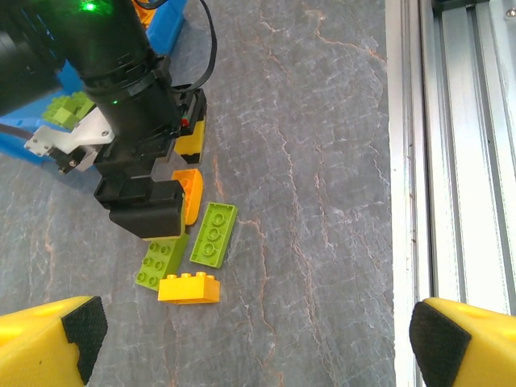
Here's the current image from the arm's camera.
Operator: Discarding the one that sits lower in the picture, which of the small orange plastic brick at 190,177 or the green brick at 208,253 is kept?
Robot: The small orange plastic brick.
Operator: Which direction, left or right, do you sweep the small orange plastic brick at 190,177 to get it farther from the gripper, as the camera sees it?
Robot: Left.
